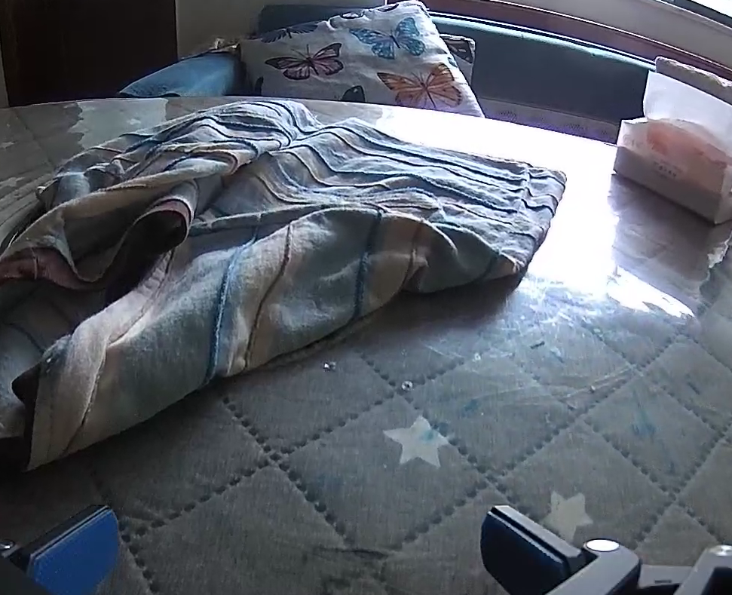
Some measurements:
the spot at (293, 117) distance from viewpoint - 48 centimeters.
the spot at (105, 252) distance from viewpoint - 24 centimeters.
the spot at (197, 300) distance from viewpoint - 21 centimeters.
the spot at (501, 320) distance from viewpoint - 27 centimeters.
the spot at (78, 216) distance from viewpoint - 23 centimeters.
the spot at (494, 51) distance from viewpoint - 175 centimeters.
